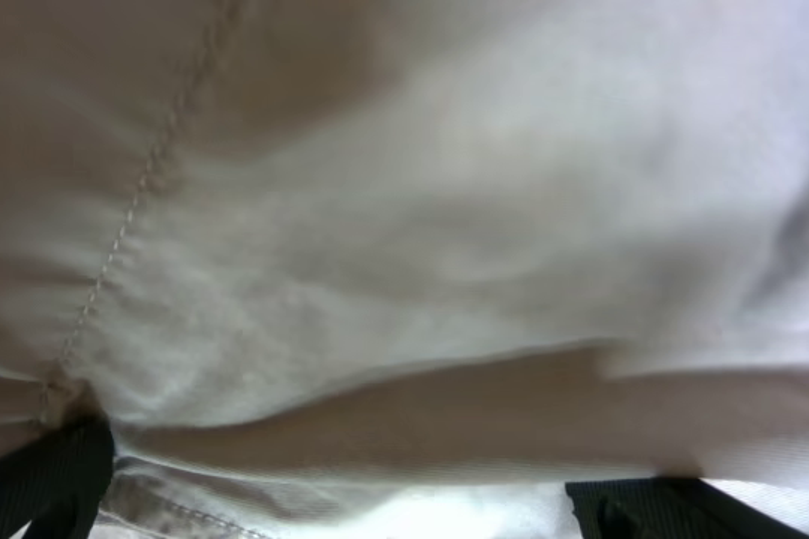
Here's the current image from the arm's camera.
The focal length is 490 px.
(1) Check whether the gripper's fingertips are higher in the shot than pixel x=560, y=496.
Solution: yes
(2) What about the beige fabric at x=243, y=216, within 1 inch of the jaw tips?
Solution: no
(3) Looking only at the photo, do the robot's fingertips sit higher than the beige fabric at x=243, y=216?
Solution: no
